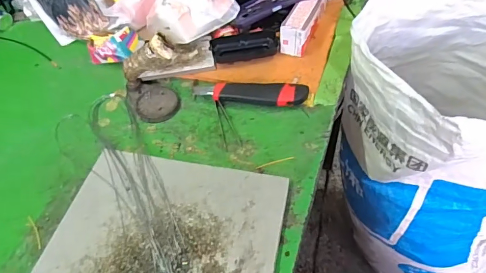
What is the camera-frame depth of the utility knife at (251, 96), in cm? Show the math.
Edge pixels: (193, 93), (308, 95)
Physical size across the line of sight ~ 17.2 cm
Size in the image = sqrt((308 - 193)**2 + (95 - 93)**2) = 115 px
Focal length ~ 390 px
Distance = focal length * physical size / size in the image = 390 * 17.2 / 115 = 58.3 cm
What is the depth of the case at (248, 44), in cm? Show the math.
Edge pixels: (212, 53), (278, 41)
Physical size across the line of sight ~ 11.3 cm
Size in the image = sqrt((278 - 212)**2 + (53 - 41)**2) = 67 px
Distance = focal length * physical size / size in the image = 390 * 11.3 / 67 = 65.8 cm
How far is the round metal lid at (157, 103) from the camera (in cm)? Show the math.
Edge pixels: (135, 103), (181, 103)
Physical size across the line of sight ~ 7.0 cm
Size in the image = 181 - 135 = 46 px
Distance = focal length * physical size / size in the image = 390 * 7.0 / 46 = 59.3 cm
